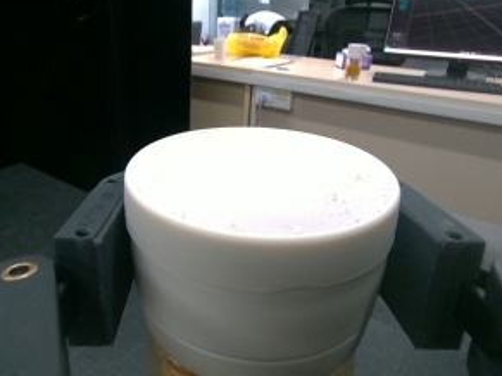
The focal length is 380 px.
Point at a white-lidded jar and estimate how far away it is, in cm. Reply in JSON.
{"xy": [261, 238], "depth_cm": 5.8}
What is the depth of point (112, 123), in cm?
144.9
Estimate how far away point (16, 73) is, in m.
1.235
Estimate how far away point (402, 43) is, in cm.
152.3
